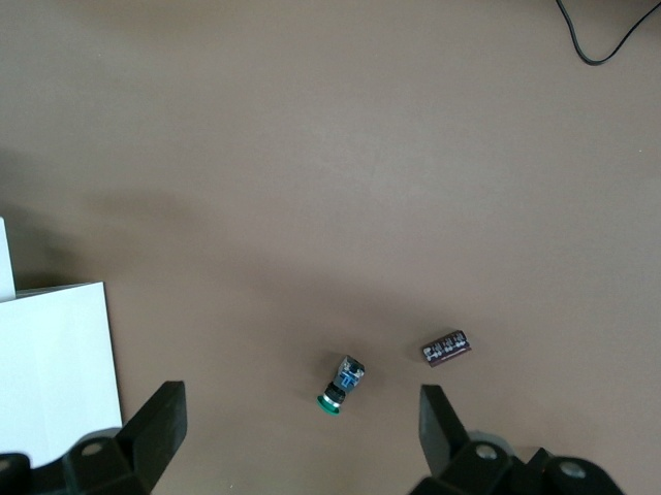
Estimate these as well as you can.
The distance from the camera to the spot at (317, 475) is 61.0 cm.
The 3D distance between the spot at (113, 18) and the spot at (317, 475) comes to 74.9 cm.
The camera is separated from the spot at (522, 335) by 56.0 cm.
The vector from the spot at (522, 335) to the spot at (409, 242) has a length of 20.6 cm.
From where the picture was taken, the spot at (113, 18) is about 57.7 cm away.
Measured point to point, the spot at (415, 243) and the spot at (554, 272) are 19.4 cm apart.
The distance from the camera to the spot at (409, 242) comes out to 56.5 cm.
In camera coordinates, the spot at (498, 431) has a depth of 57.7 cm.
